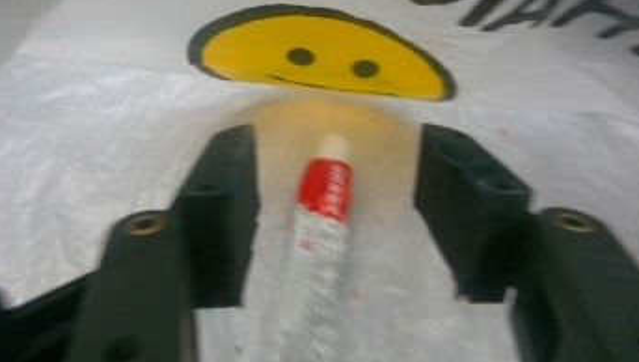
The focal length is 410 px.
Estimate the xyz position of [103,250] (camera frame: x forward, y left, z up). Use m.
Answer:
(0.071, 0.038, -0.012)

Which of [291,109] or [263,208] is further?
[291,109]

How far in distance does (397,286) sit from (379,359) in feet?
0.10

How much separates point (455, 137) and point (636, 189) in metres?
0.16

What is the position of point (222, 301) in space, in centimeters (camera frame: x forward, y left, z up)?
(8.8, 2.1, -2.6)

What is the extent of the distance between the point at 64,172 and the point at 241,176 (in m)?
0.13

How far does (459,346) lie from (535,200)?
8.7 centimetres

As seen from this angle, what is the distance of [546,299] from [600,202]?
0.16m

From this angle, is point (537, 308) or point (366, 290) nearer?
point (537, 308)

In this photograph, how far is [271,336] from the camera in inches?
5.71

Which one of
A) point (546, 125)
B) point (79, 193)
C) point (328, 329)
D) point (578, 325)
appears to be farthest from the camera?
point (546, 125)

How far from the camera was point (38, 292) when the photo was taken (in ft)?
0.47

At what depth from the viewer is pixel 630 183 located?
0.21m

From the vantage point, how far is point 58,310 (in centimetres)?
6.9

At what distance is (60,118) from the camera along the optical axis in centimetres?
19.3

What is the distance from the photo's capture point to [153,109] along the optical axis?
0.20 meters

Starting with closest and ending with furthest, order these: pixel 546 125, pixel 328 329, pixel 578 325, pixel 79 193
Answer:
pixel 578 325
pixel 328 329
pixel 79 193
pixel 546 125

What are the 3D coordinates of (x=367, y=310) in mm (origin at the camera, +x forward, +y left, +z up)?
(154, -18, -50)

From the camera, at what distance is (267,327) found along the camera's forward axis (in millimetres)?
147

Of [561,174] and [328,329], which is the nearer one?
[328,329]

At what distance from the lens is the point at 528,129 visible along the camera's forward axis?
0.23 meters

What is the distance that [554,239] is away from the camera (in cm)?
7.2

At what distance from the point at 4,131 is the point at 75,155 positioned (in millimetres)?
37
